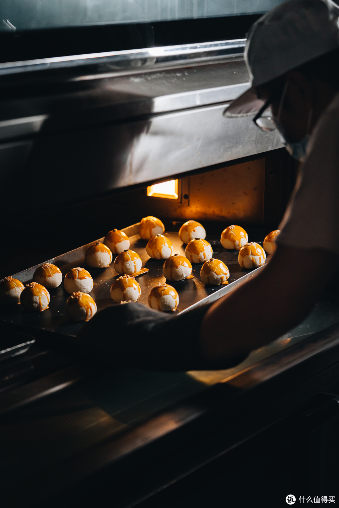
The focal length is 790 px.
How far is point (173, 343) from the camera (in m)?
1.230
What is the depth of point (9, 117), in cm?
108.2
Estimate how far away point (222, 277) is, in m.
1.738
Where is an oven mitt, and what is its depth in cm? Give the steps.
Position in the image: (149, 339)
Edges: (80, 330), (246, 354)
Apparent size = sqrt((246 - 80)**2 + (354 - 330)**2) = 168 px
True size ~ 27.1 cm
Depth = focal length * true size / apparent size = 790 * 27.1 / 168 = 127.4 cm
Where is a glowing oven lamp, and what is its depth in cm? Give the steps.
Position in the image: (164, 190)
Edges: (147, 191), (177, 188)
Apparent size = sqrt((177 - 147)**2 + (191 - 188)**2) = 30 px
True size ~ 7.9 cm
Depth = focal length * true size / apparent size = 790 * 7.9 / 30 = 208.0 cm
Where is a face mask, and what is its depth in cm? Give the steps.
Position in the image: (287, 143)
Edges: (287, 82), (301, 161)
Apparent size = sqrt((301 - 287)**2 + (161 - 82)**2) = 80 px
True size ~ 12.3 cm
Depth = focal length * true size / apparent size = 790 * 12.3 / 80 = 121.5 cm
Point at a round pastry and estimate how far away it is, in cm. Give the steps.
Position in the image: (164, 298)
Edges: (148, 296), (178, 299)
Apparent size = sqrt((178 - 148)**2 + (299 - 296)**2) = 30 px
True size ~ 6.1 cm
Depth = focal length * true size / apparent size = 790 * 6.1 / 30 = 160.6 cm
